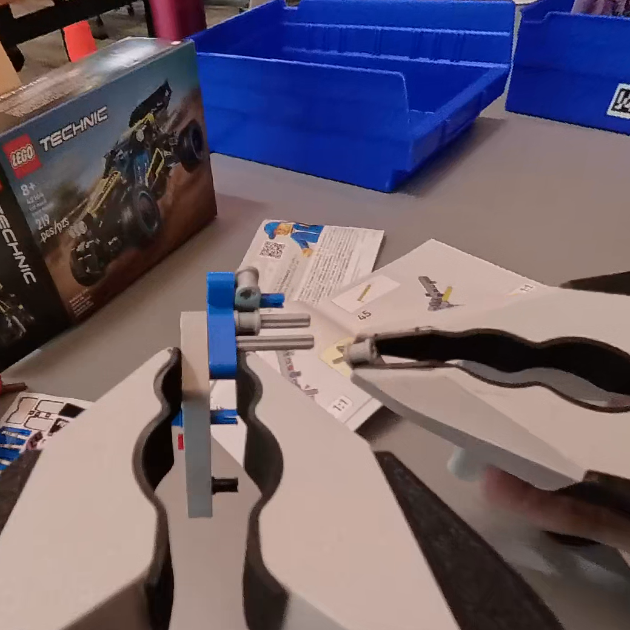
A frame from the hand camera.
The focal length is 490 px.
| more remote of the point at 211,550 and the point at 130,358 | the point at 130,358 |
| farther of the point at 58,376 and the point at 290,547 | the point at 58,376 |
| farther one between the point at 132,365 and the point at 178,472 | the point at 132,365 |
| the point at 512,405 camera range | 147 millimetres |
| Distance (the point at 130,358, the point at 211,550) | 165 millimetres |
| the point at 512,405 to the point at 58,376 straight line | 296 millimetres |
